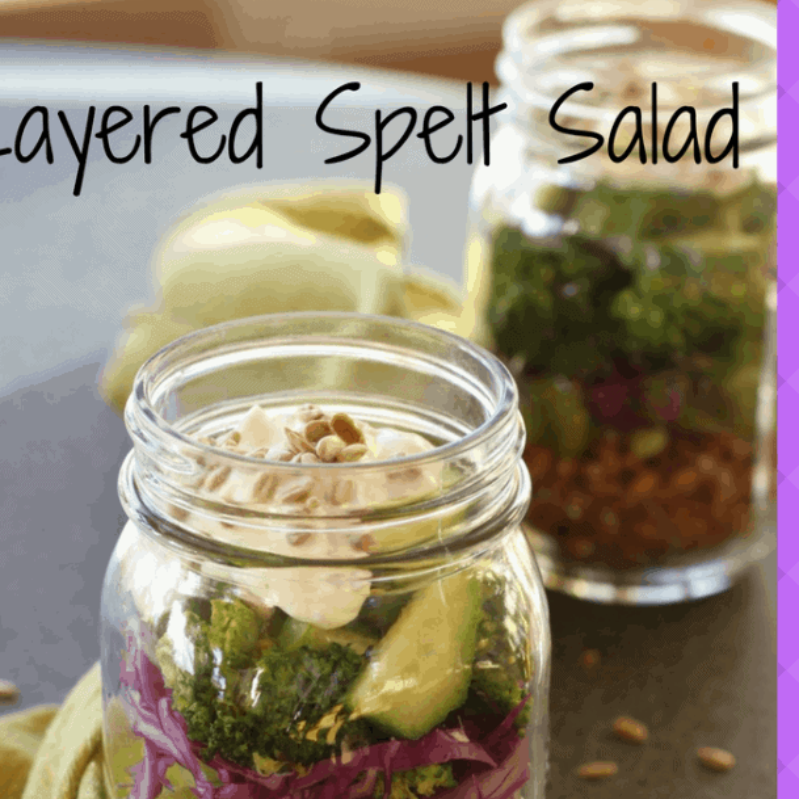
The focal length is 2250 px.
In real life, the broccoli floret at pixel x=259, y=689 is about 4.1 cm long.
